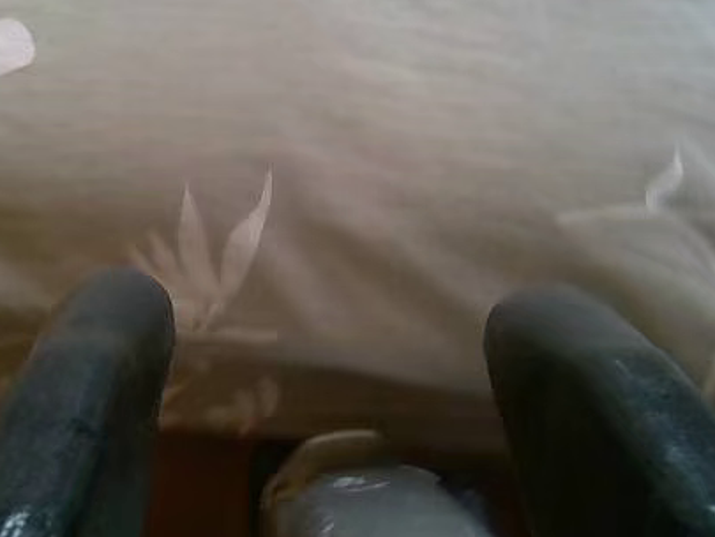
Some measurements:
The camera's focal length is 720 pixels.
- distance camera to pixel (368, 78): 23 cm
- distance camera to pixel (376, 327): 24 cm
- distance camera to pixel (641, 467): 7 cm
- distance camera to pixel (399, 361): 25 cm
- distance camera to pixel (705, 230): 24 cm
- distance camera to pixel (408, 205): 23 cm
